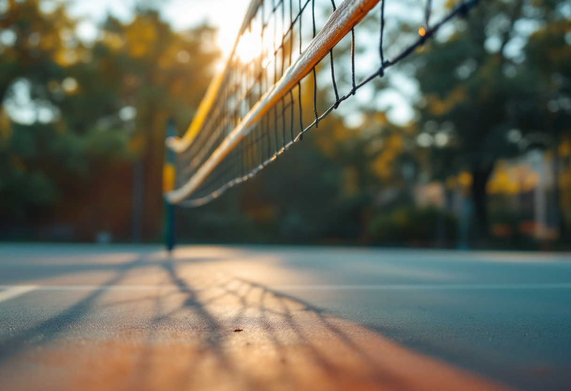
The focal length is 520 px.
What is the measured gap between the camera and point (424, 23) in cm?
187

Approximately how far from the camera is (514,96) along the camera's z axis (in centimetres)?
2109

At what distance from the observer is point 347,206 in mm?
32781

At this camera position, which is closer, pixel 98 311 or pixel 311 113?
pixel 98 311

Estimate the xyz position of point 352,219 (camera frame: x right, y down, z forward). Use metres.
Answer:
(4.28, 1.55, 33.53)

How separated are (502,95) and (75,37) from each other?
24400 mm

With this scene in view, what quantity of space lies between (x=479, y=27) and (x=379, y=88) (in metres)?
5.38

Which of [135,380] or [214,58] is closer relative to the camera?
[135,380]

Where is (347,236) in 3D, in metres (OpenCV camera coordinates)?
(3.91, 2.55, 32.91)

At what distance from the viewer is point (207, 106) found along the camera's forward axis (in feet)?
27.0

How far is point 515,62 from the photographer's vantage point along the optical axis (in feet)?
74.9

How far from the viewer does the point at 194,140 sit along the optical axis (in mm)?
9516

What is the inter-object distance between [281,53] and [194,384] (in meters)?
3.04

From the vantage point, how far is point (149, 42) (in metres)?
32.2

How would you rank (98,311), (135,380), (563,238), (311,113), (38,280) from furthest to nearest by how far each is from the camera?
1. (311,113)
2. (563,238)
3. (38,280)
4. (98,311)
5. (135,380)

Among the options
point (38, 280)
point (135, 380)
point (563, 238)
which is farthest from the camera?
point (563, 238)

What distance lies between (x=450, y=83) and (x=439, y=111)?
148cm

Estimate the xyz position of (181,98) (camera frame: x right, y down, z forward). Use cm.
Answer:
(-630, -587, 3172)

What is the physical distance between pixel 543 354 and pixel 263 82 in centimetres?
378

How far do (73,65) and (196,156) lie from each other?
24577 mm

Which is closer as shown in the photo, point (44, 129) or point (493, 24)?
point (493, 24)

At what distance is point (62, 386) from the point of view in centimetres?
166

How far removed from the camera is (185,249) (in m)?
12.7
